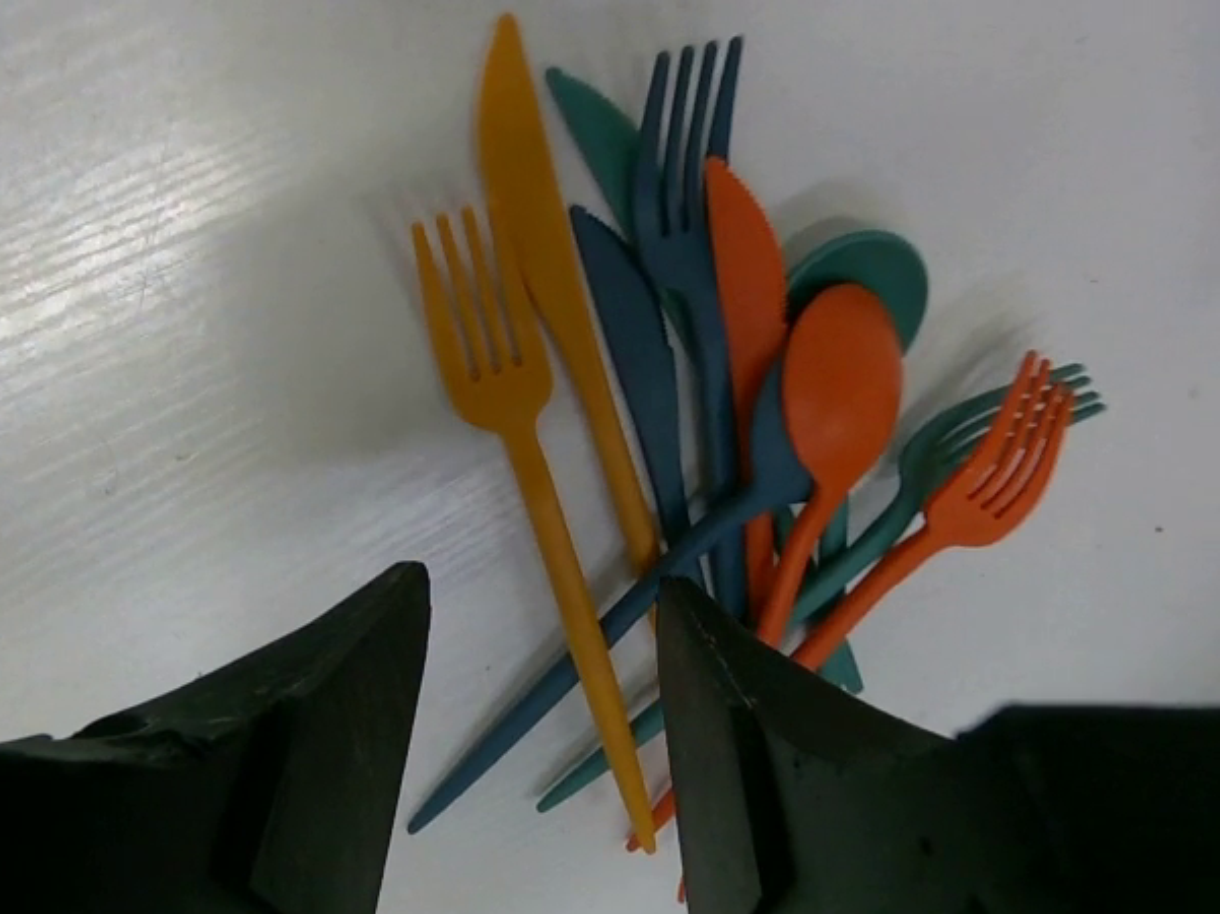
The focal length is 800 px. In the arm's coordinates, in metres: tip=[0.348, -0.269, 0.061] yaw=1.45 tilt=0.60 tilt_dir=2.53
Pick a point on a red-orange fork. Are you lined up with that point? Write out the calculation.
Red-orange fork: at (971, 508)
Going straight down, the gripper lands at: (492, 506)
Gap right in the image ≈ 0.108 m
Gap up in the image ≈ -0.001 m
Image right, in the arm's axes = (cos(yaw), sin(yaw)) = (cos(1.45), sin(1.45)) = (0.121, 0.993)
Image up, in the arm's axes = (-sin(yaw), cos(yaw)) = (-0.993, 0.121)
Move = gap right · image right + gap up · image up = 0.108 · (0.121, 0.993) + (-0.001) · (-0.993, 0.121) = (0.014, 0.107) m
Goal = tip + move = (0.348, -0.269) + (0.014, 0.107) = (0.362, -0.162) m
Distance to move = √(0.014² + 0.107²) = 0.108 m
Lined up (within 0.02 m)? 0.108 ≥ 0.02, so no
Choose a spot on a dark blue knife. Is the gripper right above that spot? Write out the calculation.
Dark blue knife: at (632, 346)
Going straight down, the gripper lands at: (492, 506)
Gap right in the image ≈ 0.032 m
Gap up in the image ≈ 0.036 m
Image right, in the arm's axes = (cos(yaw), sin(yaw)) = (cos(1.45), sin(1.45)) = (0.121, 0.993)
Image up, in the arm's axes = (-sin(yaw), cos(yaw)) = (-0.993, 0.121)
Move = gap right · image right + gap up · image up = 0.032 · (0.121, 0.993) + 0.036 · (-0.993, 0.121) = (-0.032, 0.036) m
Goal = tip + move = (0.348, -0.269) + (-0.032, 0.036) = (0.316, -0.233) m
Distance to move = √((-0.032)² + 0.036²) = 0.048 m
Lined up (within 0.02 m)? 0.048 ≥ 0.02, so no
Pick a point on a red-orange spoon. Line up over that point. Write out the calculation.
Red-orange spoon: at (839, 386)
Going straight down, the gripper lands at: (492, 506)
Gap right in the image ≈ 0.071 m
Gap up in the image ≈ 0.030 m
Image right, in the arm's axes = (cos(yaw), sin(yaw)) = (cos(1.45), sin(1.45)) = (0.121, 0.993)
Image up, in the arm's axes = (-sin(yaw), cos(yaw)) = (-0.993, 0.121)
Move = gap right · image right + gap up · image up = 0.071 · (0.121, 0.993) + 0.030 · (-0.993, 0.121) = (-0.021, 0.074) m
Goal = tip + move = (0.348, -0.269) + (-0.021, 0.074) = (0.327, -0.195) m
Distance to move = √((-0.021)² + 0.074²) = 0.077 m
Lined up already (within 0.02 m)? 0.077 ≥ 0.02, so no
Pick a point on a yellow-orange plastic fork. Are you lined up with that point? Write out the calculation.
Yellow-orange plastic fork: at (496, 386)
Going straight down, the gripper lands at: (492, 506)
Gap right in the image ≈ 0.002 m
Gap up in the image ≈ 0.028 m
Image right, in the arm's axes = (cos(yaw), sin(yaw)) = (cos(1.45), sin(1.45)) = (0.121, 0.993)
Image up, in the arm's axes = (-sin(yaw), cos(yaw)) = (-0.993, 0.121)
Move = gap right · image right + gap up · image up = 0.002 · (0.121, 0.993) + 0.028 · (-0.993, 0.121) = (-0.028, 0.005) m
Goal = tip + move = (0.348, -0.269) + (-0.028, 0.005) = (0.320, -0.264) m
Distance to move = √((-0.028)² + 0.005²) = 0.028 m
Lined up (within 0.02 m)? 0.028 ≥ 0.02, so no
